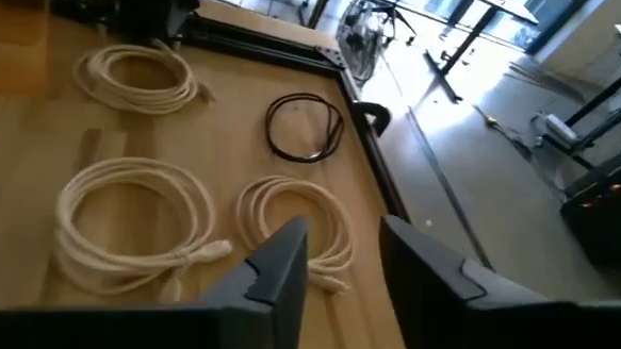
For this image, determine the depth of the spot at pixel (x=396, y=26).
roughly 139.1 in
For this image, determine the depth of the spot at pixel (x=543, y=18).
roughly 170.7 in
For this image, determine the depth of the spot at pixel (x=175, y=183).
roughly 15.6 in
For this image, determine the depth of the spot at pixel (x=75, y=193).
roughly 13.2 in
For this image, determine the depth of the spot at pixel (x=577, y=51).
roughly 170.4 in
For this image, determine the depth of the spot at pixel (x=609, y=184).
roughly 91.4 in
